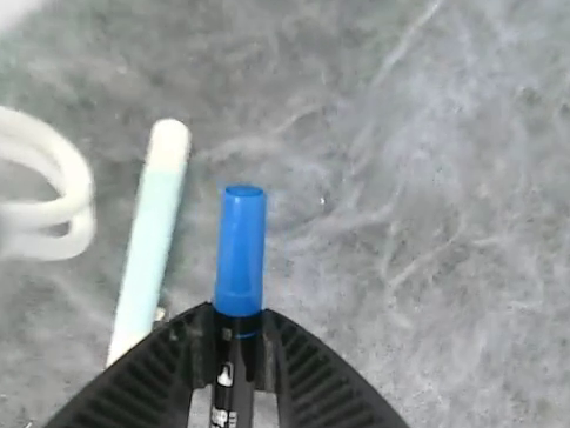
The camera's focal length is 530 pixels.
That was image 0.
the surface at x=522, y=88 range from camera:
165 mm
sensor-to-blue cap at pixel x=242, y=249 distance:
117 mm
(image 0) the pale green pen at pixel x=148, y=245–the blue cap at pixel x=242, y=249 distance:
59 mm
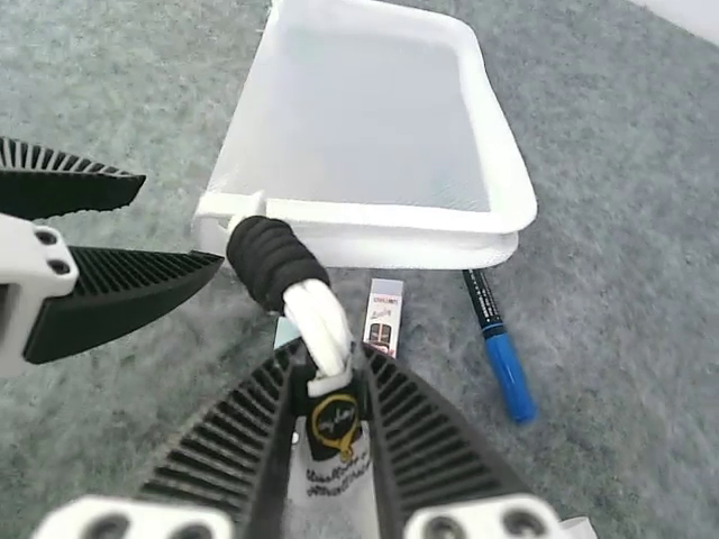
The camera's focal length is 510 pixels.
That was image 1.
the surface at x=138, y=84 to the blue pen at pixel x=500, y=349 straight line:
257 mm
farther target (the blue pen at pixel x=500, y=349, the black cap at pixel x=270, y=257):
the blue pen
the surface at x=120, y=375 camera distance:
233 mm
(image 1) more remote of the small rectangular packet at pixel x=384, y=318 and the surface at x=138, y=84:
the surface at x=138, y=84
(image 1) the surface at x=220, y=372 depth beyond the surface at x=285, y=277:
116 mm
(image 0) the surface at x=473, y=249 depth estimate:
177 mm
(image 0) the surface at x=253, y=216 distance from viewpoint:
116 mm
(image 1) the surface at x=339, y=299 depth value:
253 mm
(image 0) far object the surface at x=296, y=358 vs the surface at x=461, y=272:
the surface at x=461, y=272
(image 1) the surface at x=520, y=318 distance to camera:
257 mm
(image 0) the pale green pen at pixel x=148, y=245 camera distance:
166 mm
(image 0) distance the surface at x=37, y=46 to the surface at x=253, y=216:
90 mm
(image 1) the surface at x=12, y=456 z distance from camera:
217 mm
